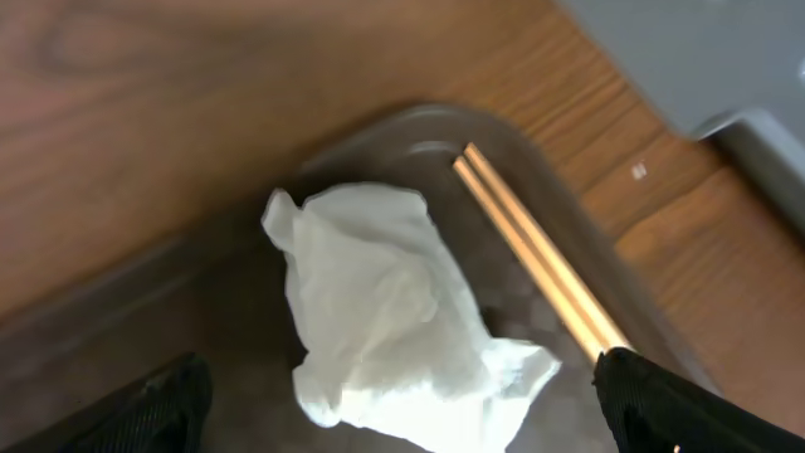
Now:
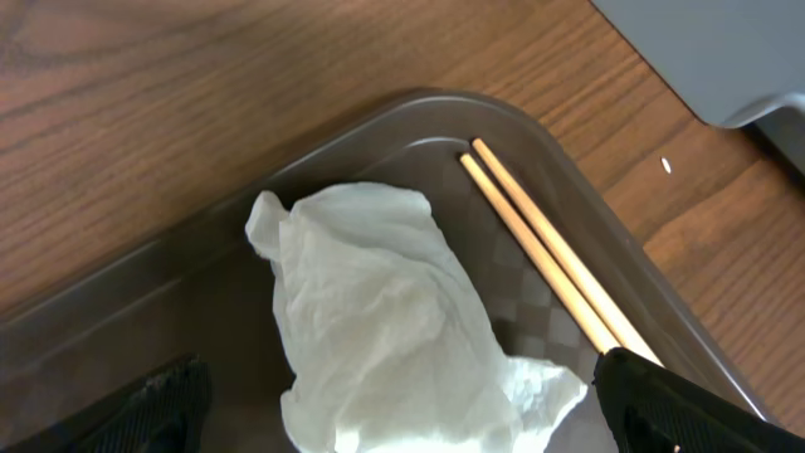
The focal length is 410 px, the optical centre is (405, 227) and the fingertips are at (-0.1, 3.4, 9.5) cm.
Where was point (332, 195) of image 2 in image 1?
[339, 195]
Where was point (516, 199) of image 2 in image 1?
[503, 201]
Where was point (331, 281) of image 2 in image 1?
[338, 270]
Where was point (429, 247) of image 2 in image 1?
[425, 242]
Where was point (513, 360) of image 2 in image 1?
[497, 340]
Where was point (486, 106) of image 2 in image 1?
[476, 119]
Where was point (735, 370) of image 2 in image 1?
[693, 354]
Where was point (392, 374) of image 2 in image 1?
[392, 351]
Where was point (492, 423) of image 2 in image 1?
[478, 394]
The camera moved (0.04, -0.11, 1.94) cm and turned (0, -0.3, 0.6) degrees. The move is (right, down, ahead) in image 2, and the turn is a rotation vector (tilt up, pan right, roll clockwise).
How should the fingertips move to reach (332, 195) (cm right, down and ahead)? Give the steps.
Same point in image 1: (339, 195)
Lens distortion: small
Corrected for the turn = (339, 195) rotated by (0, 0.3, -0.6) degrees = (341, 196)
Parallax in x = 341 − 332 = 9 px, too small to triangulate
Depth ≈ 14.8 cm
Right of the camera = (x − centre x) × depth ÷ focal length = (332 − 405) × 14.8 ÷ 410 = -2.6 cm
Down from the camera = (y − centre y) × depth ÷ focal length = (195 − 227) × 14.8 ÷ 410 = -1.2 cm
Offset = (right, down, depth) − fingertips = (-2.6, -1.2, 14.8) − (-0.1, 3.4, 9.5) = (-2.5, -4.6, 5.3) cm
Between the fingers? no
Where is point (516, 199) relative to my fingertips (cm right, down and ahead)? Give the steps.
Same point in image 1: (503, 201)
Lens distortion: small
Corrected for the turn = (503, 201) rotated by (0, 0.3, -0.6) degrees = (505, 200)
Parallax in x = 505 − 516 = -11 px
Pixels from centre = 505 − 405 = 100 px
Depth = (focal length × move right − pixels from centre × move ahead) ÷ parallax = (410 × 0.04 − 100 × 1.94) ÷ (-11) = (16.4 − 194) ÷ (-11) = -177.6 ÷ (-11) = 16.1 cm
Right of the camera = (x − centre x) × depth ÷ focal length = (516 − 405) × 16.1 ÷ 410 = 4.4 cm
Down from the camera = (y − centre y) × depth ÷ focal length = (199 − 227) × 16.1 ÷ 410 = -1.1 cm
Offset = (right, down, depth) − fingertips = (4.4, -1.1, 16.1) − (-0.1, 3.4, 9.5) = (4.5, -4.5, 6.6) cm
Between the fingers? no
